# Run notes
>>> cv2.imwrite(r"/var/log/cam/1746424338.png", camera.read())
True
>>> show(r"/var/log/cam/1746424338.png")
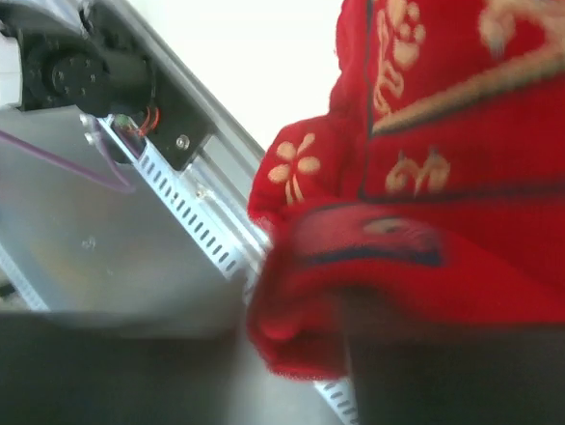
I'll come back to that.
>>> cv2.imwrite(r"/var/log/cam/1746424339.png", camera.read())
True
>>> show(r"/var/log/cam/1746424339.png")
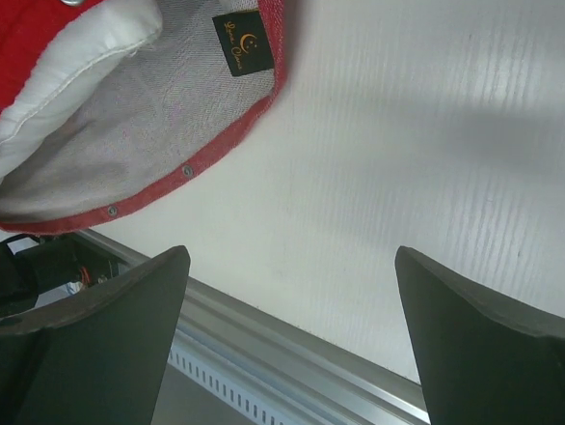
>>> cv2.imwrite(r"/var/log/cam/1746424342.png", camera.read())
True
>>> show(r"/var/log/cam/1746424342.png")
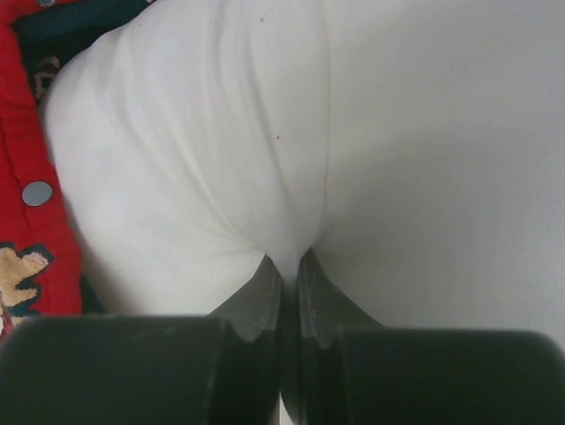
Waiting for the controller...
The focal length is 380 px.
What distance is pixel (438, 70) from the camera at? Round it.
~14 centimeters
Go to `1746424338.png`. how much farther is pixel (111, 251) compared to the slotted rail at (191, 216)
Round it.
~8 centimeters
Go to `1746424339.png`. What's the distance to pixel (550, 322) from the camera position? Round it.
~8 centimeters
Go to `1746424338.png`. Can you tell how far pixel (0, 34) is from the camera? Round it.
~25 centimeters
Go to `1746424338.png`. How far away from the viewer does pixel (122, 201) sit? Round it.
~47 centimeters
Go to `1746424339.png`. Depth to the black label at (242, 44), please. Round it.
~26 centimeters
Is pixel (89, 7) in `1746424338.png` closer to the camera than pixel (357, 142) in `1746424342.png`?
no
